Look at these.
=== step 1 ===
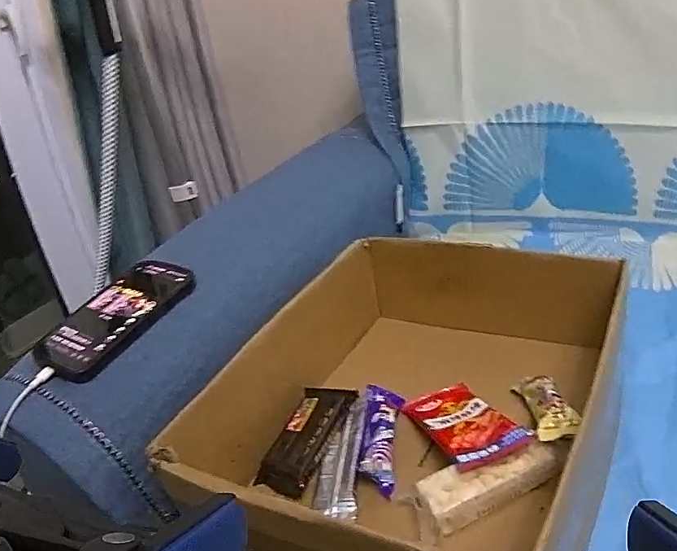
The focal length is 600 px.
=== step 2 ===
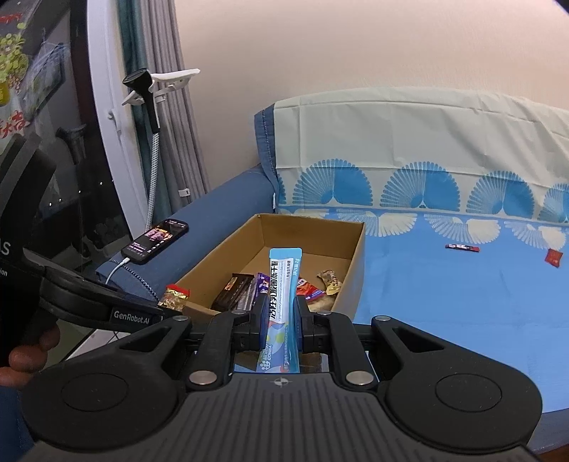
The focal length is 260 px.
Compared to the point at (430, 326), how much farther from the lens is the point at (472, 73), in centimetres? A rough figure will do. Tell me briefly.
Around 18 cm, I think.
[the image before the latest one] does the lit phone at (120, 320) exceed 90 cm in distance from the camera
No.
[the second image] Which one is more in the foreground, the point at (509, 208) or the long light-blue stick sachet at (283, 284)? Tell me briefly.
It's the long light-blue stick sachet at (283, 284).
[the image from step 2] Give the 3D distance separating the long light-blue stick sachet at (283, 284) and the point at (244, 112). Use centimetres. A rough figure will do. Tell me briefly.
My estimate is 109 cm.
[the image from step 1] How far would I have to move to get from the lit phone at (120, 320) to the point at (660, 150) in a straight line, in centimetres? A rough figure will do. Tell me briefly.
67 cm or so.
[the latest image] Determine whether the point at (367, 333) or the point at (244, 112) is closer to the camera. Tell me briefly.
The point at (367, 333), it seems.
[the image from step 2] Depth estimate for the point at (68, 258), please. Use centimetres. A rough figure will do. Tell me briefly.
134 cm or so.
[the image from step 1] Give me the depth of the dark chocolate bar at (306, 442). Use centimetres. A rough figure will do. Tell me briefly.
It's about 50 cm away.
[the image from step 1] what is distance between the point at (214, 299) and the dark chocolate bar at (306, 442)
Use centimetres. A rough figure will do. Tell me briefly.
That's roughly 16 cm.
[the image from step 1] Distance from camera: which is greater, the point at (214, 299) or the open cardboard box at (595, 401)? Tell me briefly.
The point at (214, 299) is farther.
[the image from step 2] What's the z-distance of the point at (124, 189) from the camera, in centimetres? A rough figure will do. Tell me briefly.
It's 112 cm away.
